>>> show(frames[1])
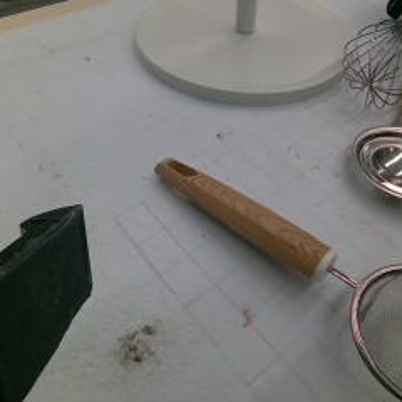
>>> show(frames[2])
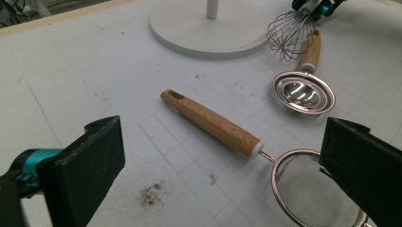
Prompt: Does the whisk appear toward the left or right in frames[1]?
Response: right

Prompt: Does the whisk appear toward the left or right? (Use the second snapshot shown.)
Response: right

